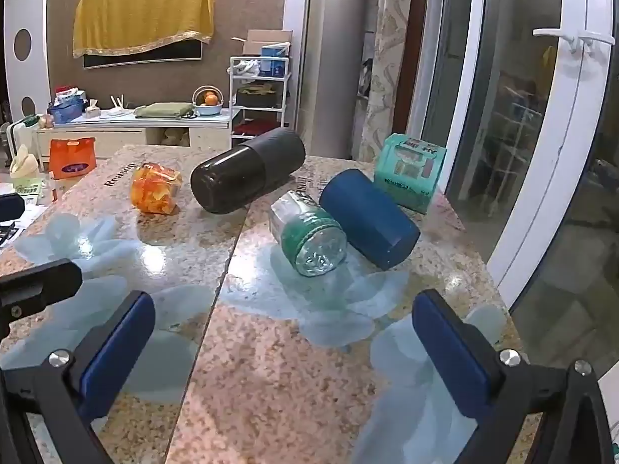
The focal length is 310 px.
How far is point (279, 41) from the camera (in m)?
1.71
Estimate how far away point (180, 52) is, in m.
1.84
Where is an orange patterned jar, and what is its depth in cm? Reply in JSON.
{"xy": [156, 185], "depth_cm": 36.5}
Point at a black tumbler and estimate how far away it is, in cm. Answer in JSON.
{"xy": [225, 182], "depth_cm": 38.1}
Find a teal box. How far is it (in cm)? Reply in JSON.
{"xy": [408, 164], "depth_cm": 40.5}
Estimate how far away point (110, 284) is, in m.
0.28
